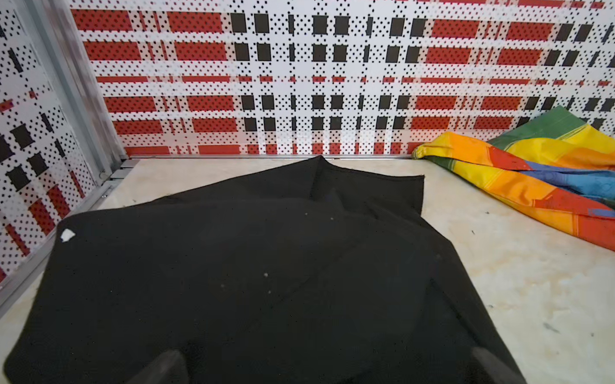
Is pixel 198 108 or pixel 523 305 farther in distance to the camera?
pixel 198 108

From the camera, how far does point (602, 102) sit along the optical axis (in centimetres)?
47.6

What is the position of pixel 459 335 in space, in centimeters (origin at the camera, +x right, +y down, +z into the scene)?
(9.6, 8.4, 17.3)

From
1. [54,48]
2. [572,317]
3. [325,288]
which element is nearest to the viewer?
[325,288]

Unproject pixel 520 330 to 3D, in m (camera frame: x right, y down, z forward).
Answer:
(0.174, 0.106, 0.223)

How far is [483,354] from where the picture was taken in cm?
8.2

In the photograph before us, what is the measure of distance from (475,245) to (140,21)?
48.7 centimetres

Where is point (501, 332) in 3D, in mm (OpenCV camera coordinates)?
(158, 107, 223)

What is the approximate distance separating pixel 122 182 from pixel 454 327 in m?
0.42

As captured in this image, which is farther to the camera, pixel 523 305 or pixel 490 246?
pixel 490 246

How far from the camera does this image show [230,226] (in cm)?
17.5

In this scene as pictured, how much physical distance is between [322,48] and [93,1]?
0.29 metres

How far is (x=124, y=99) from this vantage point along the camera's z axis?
1.480 feet

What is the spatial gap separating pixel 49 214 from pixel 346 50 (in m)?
0.45

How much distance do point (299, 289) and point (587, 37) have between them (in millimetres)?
580

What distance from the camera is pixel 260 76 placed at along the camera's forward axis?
44.6 centimetres

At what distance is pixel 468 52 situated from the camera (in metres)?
0.43

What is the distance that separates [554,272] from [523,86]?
0.33 metres

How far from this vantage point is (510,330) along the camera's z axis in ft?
0.73

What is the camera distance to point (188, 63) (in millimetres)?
430

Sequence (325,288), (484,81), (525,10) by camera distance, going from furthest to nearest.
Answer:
1. (484,81)
2. (525,10)
3. (325,288)

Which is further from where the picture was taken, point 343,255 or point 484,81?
point 484,81

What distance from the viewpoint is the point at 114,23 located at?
1.312 ft
